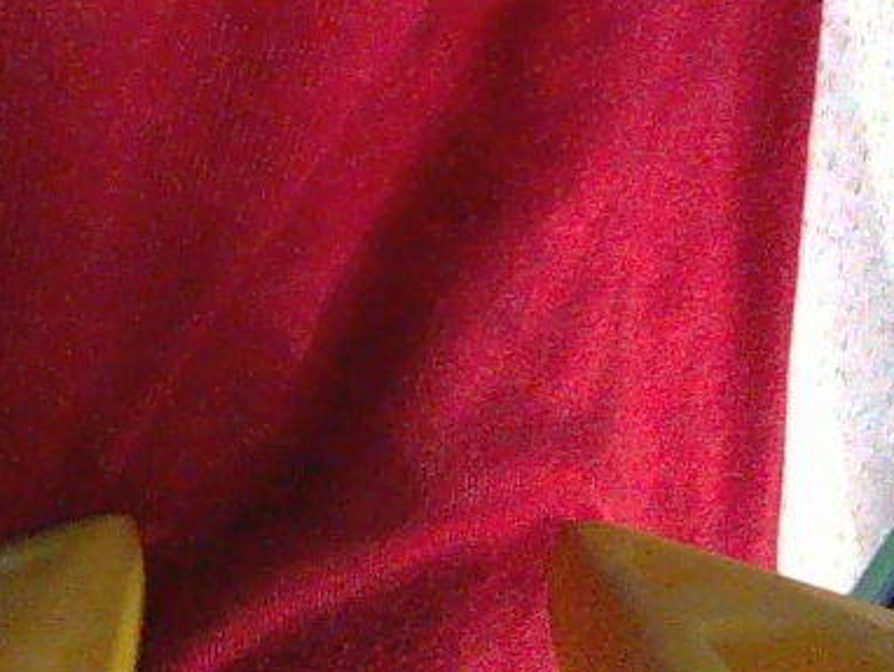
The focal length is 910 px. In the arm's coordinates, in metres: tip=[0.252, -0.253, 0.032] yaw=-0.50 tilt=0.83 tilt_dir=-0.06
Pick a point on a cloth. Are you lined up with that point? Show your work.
Cloth: pixel (230, 113)
Going straight down, the gripper lands at: (236, 515)
Error right in the image ~ 0.005 m
Error up in the image ~ 0.046 m
Image right, in the arm's axes = (cos(yaw), sin(yaw)) = (cos(-0.50), sin(-0.50)) = (0.878, -0.479)
Image up, in the arm's axes = (-sin(yaw), cos(yaw)) = (0.479, 0.878)
Move = error right * image right + error up * image up = 0.005 * (0.878, -0.479) + 0.046 * (0.479, 0.878) = (0.026, 0.038) m
Goal = tip + move = (0.252, -0.253) + (0.026, 0.038) = (0.278, -0.215) m
Length of the move = sqrt(0.026**2 + 0.038**2) = 0.046 m
Lined up (within 0.02 m)? 0.046 >= 0.02, so no
